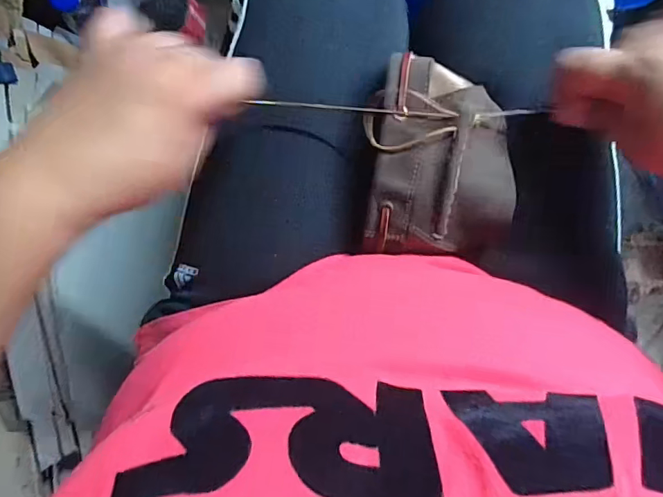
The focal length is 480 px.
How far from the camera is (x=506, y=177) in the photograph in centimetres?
28.9

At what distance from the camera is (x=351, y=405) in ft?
0.595

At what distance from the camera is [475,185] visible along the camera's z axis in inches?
11.29

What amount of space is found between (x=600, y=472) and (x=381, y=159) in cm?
19.6

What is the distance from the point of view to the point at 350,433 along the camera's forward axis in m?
0.171

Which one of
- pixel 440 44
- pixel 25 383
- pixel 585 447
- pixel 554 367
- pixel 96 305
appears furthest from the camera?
pixel 96 305

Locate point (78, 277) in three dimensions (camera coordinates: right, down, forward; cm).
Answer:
(-30.8, 3.5, 57.0)

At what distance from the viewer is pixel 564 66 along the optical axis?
0.267 metres

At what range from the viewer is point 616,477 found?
0.483ft

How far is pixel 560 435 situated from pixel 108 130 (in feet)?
0.753

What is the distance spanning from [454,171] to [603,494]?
0.185m

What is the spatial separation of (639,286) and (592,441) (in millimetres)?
690

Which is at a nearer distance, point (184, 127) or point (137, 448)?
point (137, 448)

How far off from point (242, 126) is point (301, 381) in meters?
0.184

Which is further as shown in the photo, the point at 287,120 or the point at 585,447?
the point at 287,120

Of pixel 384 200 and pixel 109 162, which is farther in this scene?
pixel 384 200

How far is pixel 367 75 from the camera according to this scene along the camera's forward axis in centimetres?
31.2

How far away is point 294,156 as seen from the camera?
0.321 m

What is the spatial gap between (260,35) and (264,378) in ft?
0.778

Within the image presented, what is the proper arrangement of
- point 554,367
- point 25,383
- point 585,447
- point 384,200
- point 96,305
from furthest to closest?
point 96,305 > point 25,383 > point 384,200 > point 554,367 > point 585,447

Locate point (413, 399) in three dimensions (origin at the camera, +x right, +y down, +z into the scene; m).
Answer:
(0.032, 0.059, 0.189)

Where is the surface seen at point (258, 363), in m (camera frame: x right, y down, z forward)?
(-0.031, 0.049, 0.201)

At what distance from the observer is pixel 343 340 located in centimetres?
22.7
